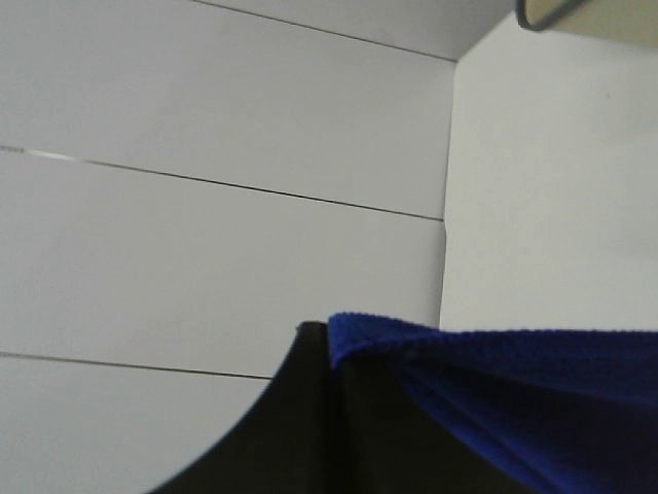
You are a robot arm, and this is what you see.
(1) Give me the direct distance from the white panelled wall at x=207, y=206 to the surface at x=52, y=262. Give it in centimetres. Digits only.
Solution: 30.6
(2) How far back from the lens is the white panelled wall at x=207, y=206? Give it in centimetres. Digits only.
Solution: 106.9
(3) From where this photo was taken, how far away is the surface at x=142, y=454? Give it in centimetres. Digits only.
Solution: 95.0
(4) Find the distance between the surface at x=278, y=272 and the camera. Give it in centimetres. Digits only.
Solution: 109.0
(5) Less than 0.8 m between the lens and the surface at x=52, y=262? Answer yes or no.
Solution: no
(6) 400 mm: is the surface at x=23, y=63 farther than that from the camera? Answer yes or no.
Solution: yes
